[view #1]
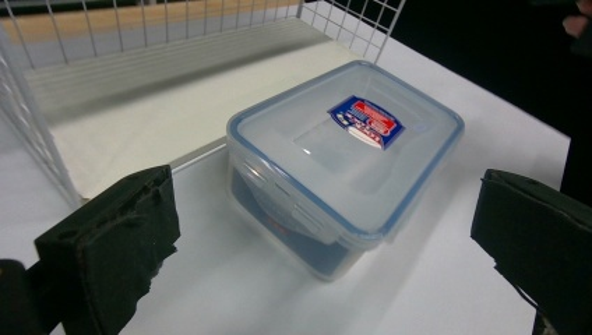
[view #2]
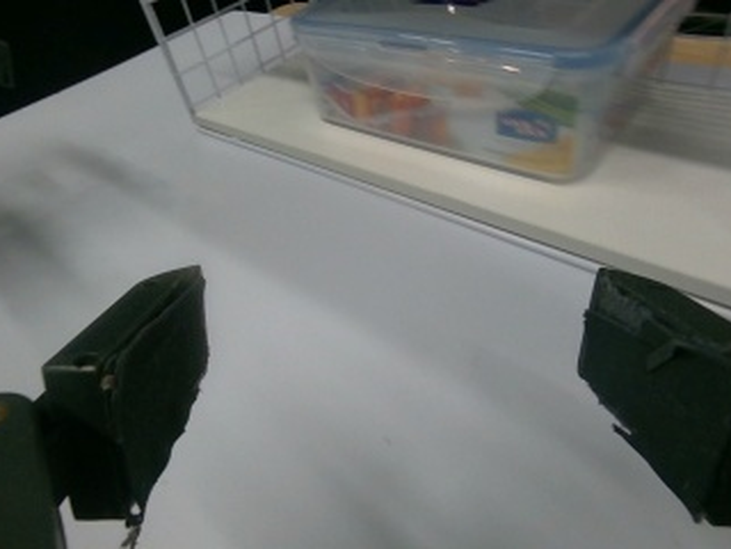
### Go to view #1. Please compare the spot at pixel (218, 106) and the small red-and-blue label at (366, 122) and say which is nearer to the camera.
The small red-and-blue label at (366, 122).

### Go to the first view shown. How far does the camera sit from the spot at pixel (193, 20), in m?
0.403m.

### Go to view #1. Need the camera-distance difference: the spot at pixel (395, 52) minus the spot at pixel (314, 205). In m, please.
0.358m.

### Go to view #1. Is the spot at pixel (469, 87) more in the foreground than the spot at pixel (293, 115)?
No.

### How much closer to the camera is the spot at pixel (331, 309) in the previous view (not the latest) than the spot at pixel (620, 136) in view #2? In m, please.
0.081m.

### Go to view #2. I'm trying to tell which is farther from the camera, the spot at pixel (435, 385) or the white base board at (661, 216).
The white base board at (661, 216).

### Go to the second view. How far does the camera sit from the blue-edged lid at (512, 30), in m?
0.224m.

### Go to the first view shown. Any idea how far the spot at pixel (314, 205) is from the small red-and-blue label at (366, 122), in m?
0.097m.

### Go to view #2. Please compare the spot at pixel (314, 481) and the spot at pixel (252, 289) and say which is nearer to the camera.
The spot at pixel (314, 481).

